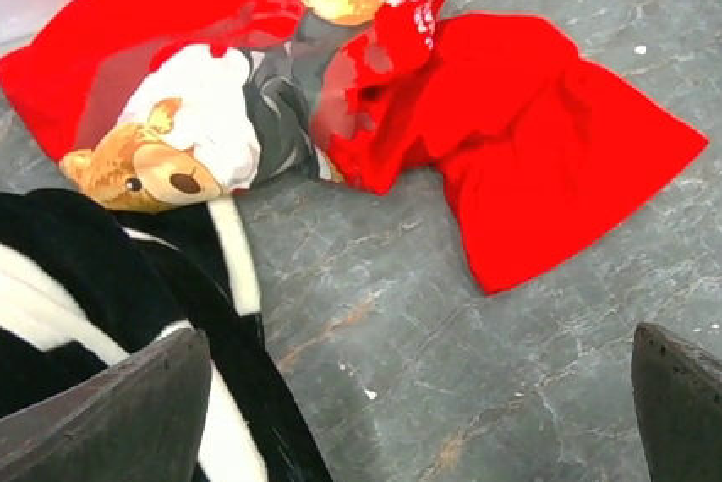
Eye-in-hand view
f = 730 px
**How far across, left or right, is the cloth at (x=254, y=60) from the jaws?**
92 mm left

